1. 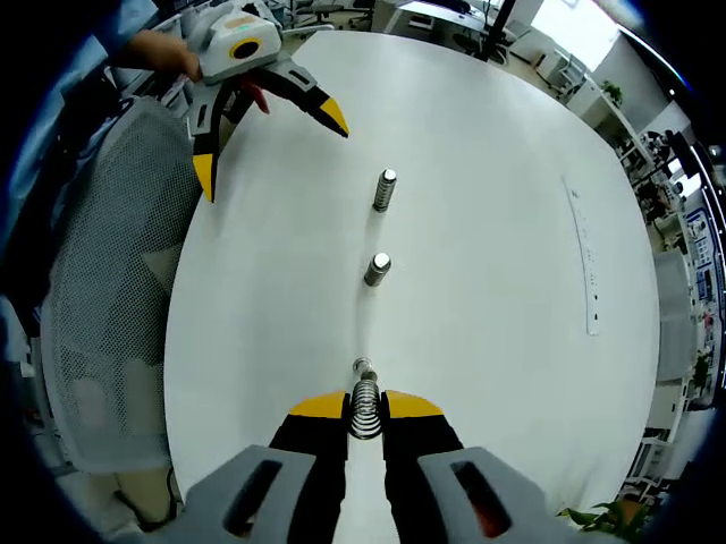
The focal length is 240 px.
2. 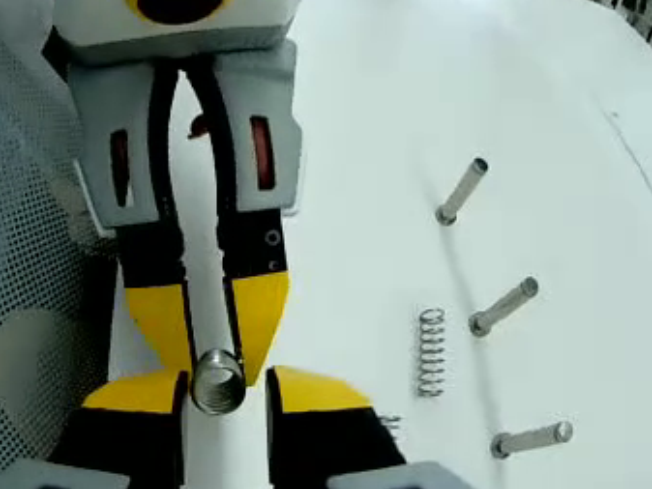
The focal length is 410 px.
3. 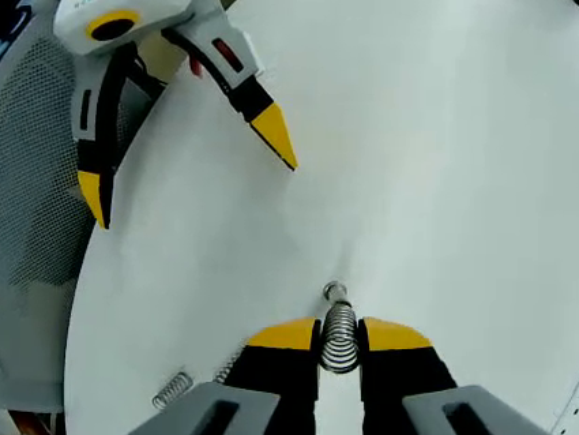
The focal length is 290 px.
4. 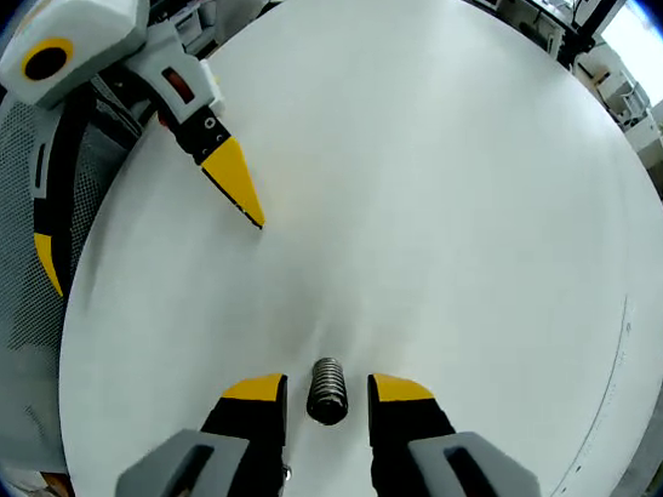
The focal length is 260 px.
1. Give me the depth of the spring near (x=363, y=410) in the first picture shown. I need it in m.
About 0.100 m from the camera.
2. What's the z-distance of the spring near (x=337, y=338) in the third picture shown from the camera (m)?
Estimated at 0.101 m.
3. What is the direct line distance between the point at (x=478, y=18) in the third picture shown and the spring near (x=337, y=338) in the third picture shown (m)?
Just about 0.367 m.
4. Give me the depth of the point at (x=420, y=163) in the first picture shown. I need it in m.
About 0.271 m.
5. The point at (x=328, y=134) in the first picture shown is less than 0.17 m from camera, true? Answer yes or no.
no
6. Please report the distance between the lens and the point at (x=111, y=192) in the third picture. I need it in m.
0.189 m from the camera.
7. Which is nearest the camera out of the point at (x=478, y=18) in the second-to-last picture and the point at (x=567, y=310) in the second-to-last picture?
The point at (x=567, y=310) in the second-to-last picture.
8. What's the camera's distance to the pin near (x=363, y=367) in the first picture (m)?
0.198 m, roughly.
